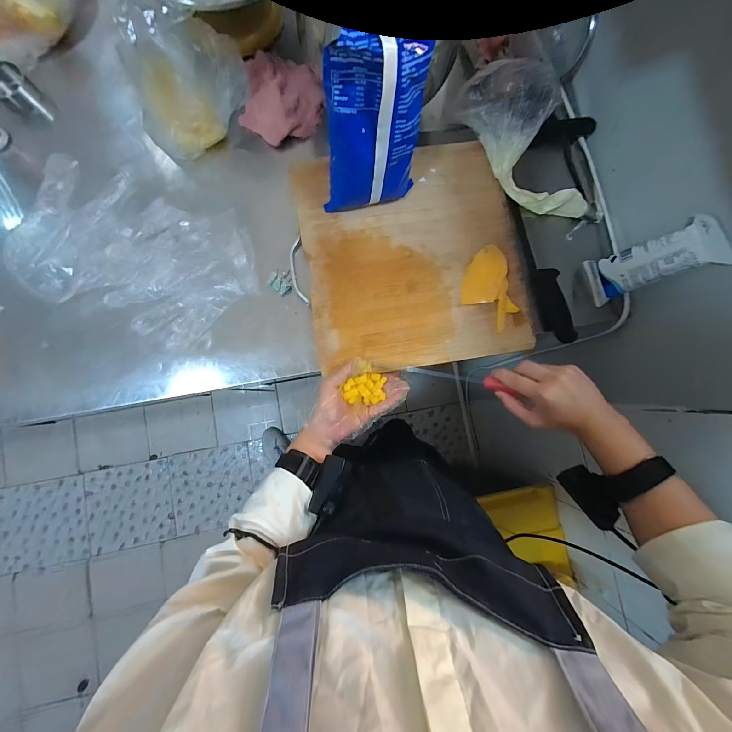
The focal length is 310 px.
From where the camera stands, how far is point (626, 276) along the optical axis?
46.5 cm

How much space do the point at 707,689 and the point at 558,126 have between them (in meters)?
0.723

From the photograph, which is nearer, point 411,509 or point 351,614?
point 351,614

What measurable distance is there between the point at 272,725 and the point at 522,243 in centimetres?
61.6

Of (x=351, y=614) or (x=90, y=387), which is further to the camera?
(x=90, y=387)

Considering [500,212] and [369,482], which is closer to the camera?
[369,482]

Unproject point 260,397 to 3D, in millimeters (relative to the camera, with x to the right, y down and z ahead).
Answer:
(-412, 123, 1211)

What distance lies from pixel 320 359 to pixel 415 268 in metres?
0.207

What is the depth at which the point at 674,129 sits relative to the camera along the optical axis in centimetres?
42.3

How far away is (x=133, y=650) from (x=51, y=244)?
1.627 ft

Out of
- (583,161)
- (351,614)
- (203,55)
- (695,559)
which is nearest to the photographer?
(351,614)

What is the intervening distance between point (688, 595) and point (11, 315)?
34.71 inches

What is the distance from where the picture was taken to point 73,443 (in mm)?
1117

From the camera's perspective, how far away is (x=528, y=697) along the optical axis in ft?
0.551

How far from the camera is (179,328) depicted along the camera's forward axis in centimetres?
46.2

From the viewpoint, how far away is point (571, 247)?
55.1cm

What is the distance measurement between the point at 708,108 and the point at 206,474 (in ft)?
4.883

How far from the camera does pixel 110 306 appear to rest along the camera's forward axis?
44.9cm

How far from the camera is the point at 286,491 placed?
1.212 ft

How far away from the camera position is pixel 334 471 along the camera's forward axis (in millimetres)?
381

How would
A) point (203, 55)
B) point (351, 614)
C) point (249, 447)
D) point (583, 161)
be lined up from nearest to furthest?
point (351, 614), point (203, 55), point (583, 161), point (249, 447)

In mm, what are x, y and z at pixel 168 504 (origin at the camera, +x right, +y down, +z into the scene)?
(-734, 514, 1154)

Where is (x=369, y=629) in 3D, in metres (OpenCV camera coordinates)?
(0.002, 0.168, 0.198)
